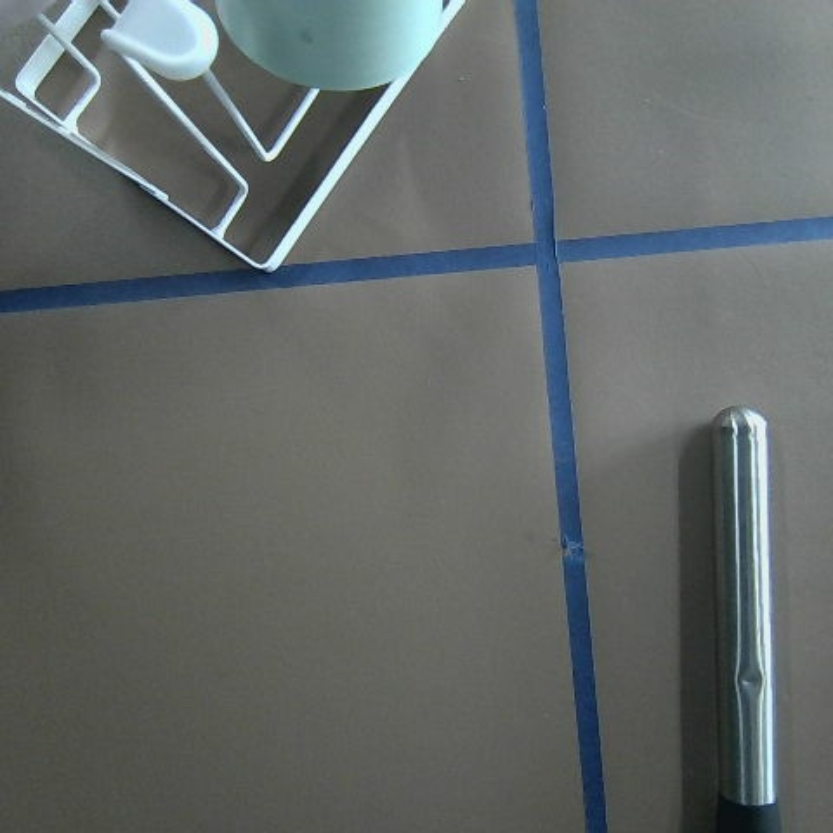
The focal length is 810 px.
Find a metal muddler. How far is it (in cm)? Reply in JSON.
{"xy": [740, 429], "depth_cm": 34.7}
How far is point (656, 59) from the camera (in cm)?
35.4
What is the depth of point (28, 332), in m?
0.353
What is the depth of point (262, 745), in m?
0.366
